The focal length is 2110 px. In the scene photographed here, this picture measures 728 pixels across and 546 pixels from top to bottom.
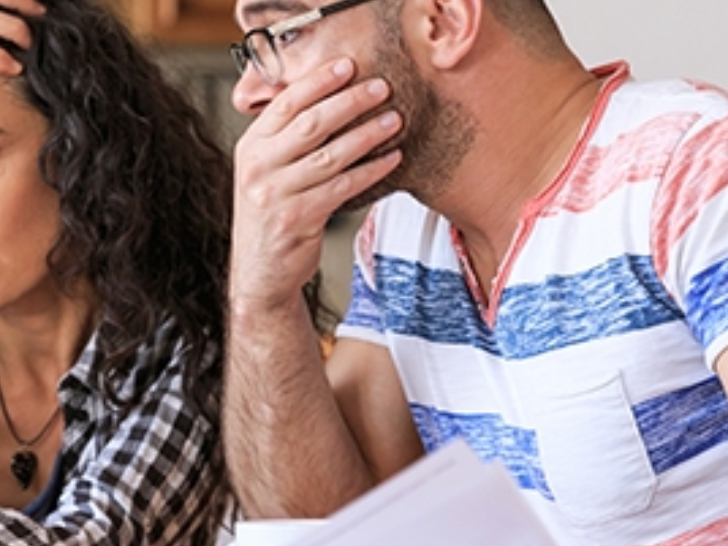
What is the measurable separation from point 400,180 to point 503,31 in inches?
5.0

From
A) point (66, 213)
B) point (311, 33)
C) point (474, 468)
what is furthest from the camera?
point (66, 213)

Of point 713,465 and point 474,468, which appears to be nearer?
point 474,468

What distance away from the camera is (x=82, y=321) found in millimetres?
1746

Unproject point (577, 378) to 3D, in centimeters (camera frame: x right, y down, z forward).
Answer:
(13, 7, 134)

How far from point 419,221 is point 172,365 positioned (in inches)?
10.3

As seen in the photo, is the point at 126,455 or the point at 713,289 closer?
the point at 713,289

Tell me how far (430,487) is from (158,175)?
41.6 inches

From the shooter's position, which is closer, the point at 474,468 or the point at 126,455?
the point at 474,468

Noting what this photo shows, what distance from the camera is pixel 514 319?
1386 millimetres

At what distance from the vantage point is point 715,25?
2195mm

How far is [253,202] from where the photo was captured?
1.46 meters

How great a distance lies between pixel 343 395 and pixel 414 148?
27cm

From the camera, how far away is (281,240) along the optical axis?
1.47 metres

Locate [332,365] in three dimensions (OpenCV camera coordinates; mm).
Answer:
(-25, 72, 1656)

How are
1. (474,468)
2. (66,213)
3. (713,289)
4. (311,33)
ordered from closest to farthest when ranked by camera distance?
(474,468)
(713,289)
(311,33)
(66,213)

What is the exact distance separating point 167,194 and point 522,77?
453mm

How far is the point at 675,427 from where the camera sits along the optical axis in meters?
1.31

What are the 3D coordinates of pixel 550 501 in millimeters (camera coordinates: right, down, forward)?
(120, 148, 1385)

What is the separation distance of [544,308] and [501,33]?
0.70ft

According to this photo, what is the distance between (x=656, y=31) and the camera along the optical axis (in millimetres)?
2173

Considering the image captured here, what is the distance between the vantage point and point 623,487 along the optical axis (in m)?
1.33

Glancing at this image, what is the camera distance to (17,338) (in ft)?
5.72
